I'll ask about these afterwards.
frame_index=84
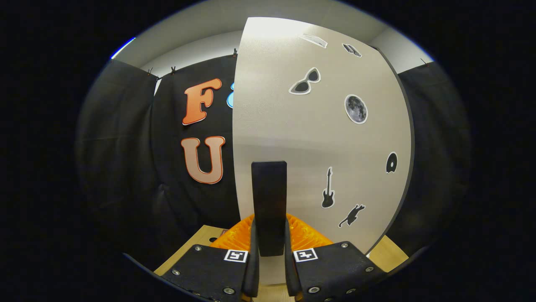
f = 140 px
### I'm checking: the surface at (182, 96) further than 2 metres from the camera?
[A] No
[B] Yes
A

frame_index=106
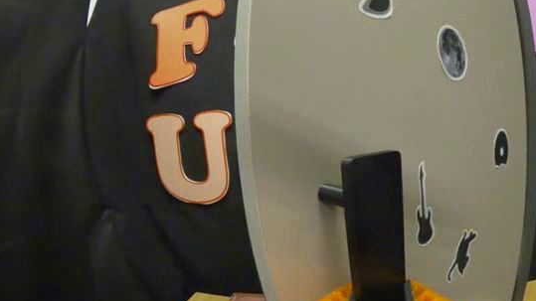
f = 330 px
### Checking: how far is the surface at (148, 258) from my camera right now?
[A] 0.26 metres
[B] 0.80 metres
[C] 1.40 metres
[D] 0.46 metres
D

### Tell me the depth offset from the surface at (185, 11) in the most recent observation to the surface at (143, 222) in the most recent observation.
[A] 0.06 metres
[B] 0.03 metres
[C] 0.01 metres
A

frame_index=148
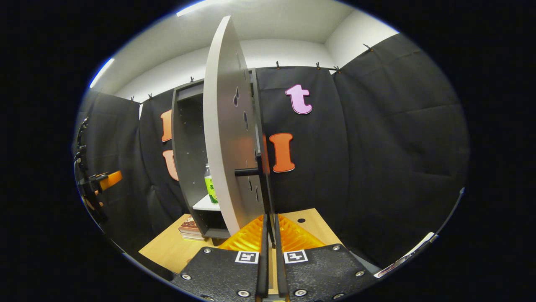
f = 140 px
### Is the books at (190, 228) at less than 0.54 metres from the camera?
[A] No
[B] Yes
B

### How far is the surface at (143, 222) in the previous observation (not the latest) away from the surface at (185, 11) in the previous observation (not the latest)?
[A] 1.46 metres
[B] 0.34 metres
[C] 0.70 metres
B

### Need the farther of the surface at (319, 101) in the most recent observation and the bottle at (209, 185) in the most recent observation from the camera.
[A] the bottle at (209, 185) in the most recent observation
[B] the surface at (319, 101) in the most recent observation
B

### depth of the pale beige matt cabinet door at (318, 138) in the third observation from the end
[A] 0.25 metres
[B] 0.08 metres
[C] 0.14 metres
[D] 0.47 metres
C

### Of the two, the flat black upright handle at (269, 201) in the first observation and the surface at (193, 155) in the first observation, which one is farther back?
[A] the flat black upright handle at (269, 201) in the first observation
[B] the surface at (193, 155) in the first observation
B

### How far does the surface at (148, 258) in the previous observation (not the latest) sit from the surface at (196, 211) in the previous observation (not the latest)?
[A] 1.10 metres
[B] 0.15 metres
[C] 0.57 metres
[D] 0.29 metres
B

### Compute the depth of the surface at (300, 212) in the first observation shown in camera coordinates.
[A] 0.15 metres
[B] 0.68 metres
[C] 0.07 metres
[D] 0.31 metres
A

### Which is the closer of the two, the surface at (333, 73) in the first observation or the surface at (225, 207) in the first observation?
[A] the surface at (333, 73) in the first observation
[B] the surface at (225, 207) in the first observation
A

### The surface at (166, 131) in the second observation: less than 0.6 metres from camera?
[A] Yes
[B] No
A

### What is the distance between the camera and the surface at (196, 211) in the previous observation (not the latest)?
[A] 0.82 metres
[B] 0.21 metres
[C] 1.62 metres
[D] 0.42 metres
D

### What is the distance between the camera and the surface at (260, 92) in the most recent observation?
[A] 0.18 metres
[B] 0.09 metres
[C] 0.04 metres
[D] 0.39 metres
D

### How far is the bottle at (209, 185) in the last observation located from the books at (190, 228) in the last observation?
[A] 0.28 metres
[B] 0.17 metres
B

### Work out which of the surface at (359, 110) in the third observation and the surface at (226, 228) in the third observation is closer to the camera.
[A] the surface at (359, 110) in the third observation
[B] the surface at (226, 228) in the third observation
B

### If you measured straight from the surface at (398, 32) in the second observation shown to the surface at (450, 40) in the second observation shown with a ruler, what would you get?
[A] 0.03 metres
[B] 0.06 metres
A

